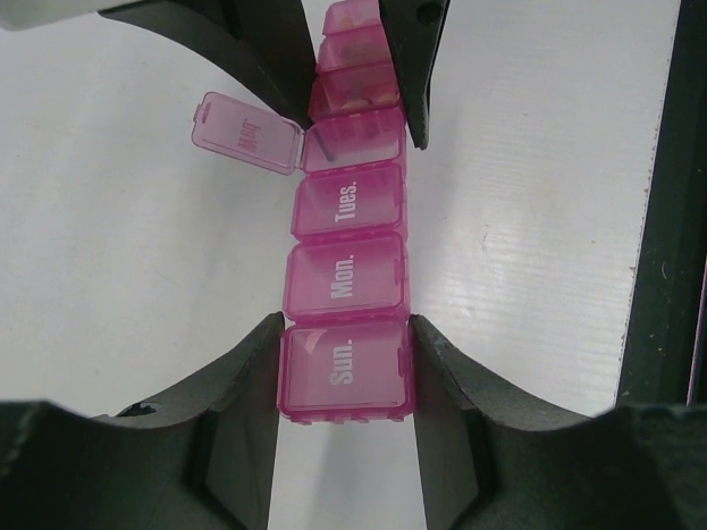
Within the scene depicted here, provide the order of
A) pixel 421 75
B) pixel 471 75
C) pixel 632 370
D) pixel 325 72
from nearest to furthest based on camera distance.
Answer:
pixel 421 75 → pixel 325 72 → pixel 632 370 → pixel 471 75

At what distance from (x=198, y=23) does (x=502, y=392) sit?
128 mm

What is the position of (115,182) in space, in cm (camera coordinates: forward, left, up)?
(32.2, 17.3, 6.0)

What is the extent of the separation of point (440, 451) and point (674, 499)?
68mm

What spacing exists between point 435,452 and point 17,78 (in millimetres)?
449

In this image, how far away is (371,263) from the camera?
137 millimetres

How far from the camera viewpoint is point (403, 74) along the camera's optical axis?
155 millimetres

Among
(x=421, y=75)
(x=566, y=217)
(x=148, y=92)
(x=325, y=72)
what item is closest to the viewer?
(x=421, y=75)

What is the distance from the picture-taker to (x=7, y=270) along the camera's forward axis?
0.325m

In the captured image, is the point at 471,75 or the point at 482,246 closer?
the point at 482,246

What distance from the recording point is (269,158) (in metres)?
0.169

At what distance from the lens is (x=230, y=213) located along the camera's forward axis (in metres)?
0.294

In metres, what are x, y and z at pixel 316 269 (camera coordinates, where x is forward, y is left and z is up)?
(0.142, 0.012, -0.002)

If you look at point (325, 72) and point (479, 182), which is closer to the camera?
point (325, 72)

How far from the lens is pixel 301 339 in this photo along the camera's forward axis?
0.132 meters

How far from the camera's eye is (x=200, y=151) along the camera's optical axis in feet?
1.022

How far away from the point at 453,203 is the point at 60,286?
0.274 meters

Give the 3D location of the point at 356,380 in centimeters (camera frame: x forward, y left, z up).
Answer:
(12.3, -0.1, -3.2)

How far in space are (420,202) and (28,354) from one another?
28.5 centimetres

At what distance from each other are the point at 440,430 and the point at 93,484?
68 millimetres

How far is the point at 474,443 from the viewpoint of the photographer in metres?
0.068

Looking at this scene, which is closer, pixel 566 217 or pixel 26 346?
pixel 566 217

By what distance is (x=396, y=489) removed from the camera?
23.2 cm
